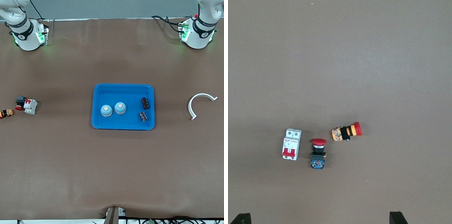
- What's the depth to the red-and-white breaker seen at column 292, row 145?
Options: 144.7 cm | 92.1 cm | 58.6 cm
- 58.6 cm
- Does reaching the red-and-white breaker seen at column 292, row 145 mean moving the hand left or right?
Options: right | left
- left
